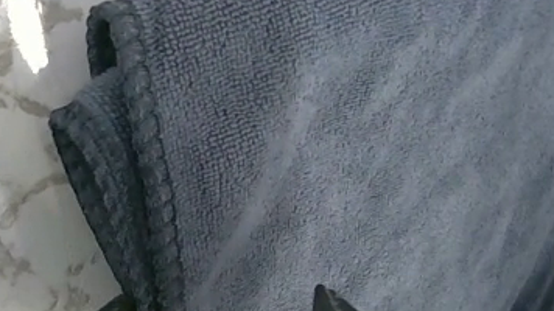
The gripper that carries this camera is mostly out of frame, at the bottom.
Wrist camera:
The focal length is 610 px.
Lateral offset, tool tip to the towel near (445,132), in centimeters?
6.3 cm to the right
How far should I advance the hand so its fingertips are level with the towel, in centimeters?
4.9 cm
